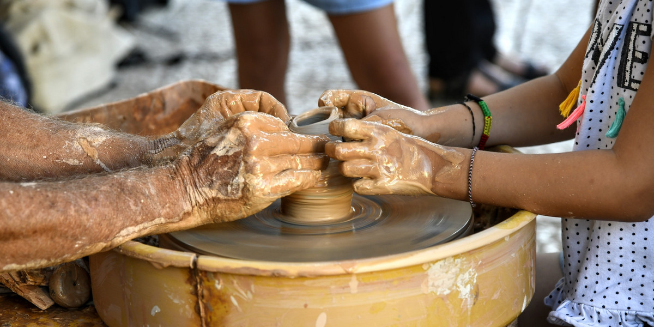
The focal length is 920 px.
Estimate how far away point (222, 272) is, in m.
0.80
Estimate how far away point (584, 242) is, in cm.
96.0
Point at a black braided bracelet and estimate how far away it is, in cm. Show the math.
Location: (471, 177)
Opposite edges: (470, 205), (473, 147)
Span in pixels = √((473 − 470)² + (205 − 147)²) = 58 px
Real span ≈ 5.6 cm
Distance from the camera = focal length × real span ÷ span in pixels = 920 × 5.6 ÷ 58 = 88.8 cm
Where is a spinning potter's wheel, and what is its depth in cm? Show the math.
Location: (331, 219)
Opposite edges: (163, 235), (470, 209)
Span in pixels = √((470 − 163)² + (235 − 209)²) = 308 px
Real span ≈ 31.8 cm
Distance from the camera = focal length × real span ÷ span in pixels = 920 × 31.8 ÷ 308 = 95.0 cm
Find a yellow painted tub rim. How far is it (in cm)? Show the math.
Location: (326, 266)
Opposite edges: (113, 249), (535, 217)
Span in pixels = √((535 − 113)² + (249 − 217)²) = 423 px
Real span ≈ 36.6 cm
Distance from the camera = focal length × real span ÷ span in pixels = 920 × 36.6 ÷ 423 = 79.6 cm
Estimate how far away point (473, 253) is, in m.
0.82
